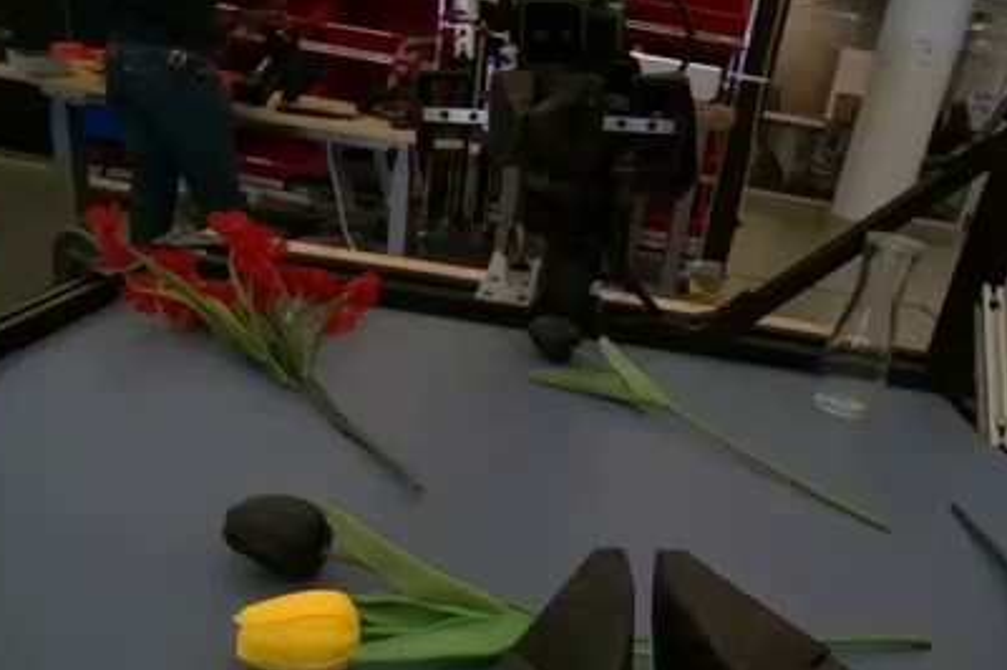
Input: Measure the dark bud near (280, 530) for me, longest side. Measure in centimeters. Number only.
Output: 4.9
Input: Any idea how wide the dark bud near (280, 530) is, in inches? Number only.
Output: 1.3
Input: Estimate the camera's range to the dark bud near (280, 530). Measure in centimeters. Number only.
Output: 36.1
